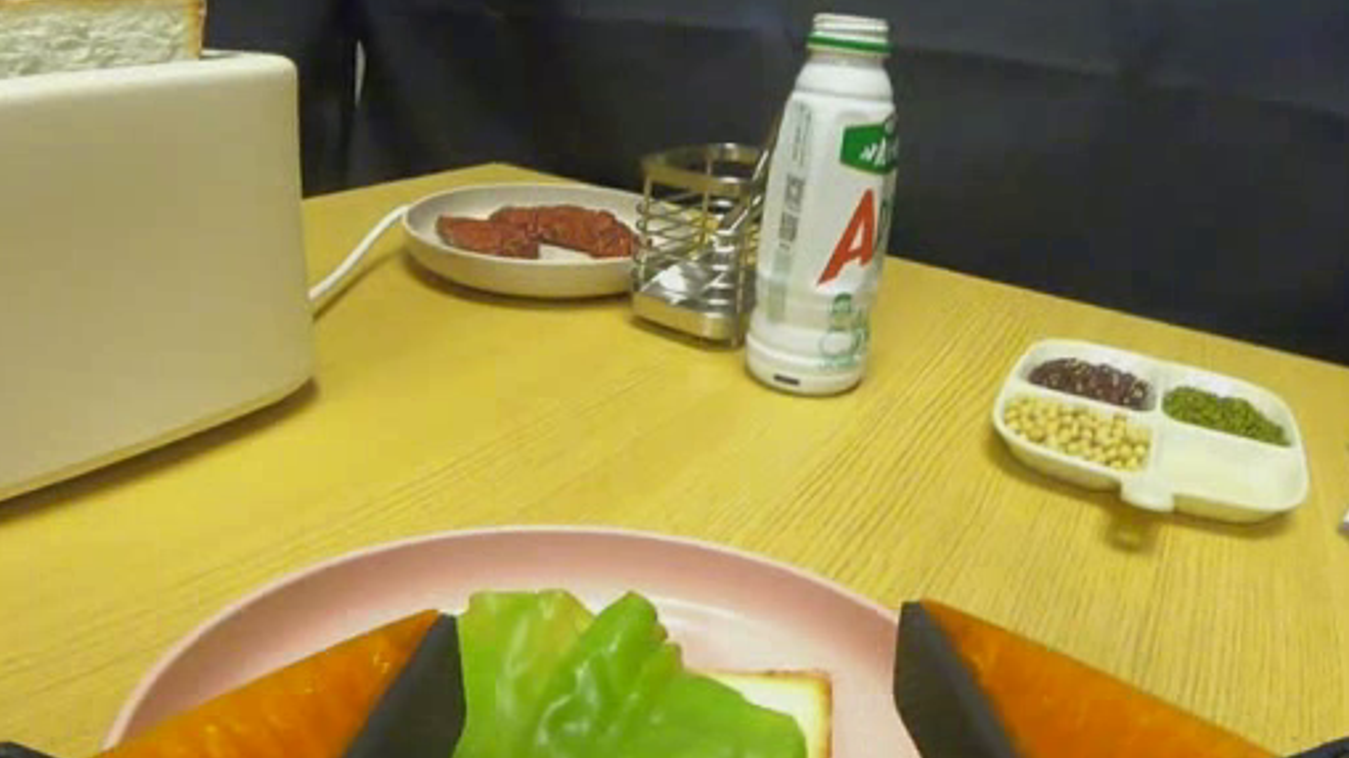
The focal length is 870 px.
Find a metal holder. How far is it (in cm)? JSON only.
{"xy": [701, 239], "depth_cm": 47.6}
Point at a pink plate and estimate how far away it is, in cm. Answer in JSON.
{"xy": [666, 571], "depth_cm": 23.9}
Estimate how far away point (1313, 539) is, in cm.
28.7
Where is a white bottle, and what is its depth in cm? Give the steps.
Pixel: (825, 210)
Edges: (765, 197), (891, 216)
Size in the image = sqrt((891 - 765)^2 + (216 - 197)^2) = 127 px
Actual size ≈ 6.0 cm
Depth = focal length * actual size / size in the image = 870 * 6.0 / 127 = 41.1 cm
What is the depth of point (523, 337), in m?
0.48
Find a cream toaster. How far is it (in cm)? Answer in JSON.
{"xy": [43, 279], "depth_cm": 24.4}
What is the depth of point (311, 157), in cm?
99.0
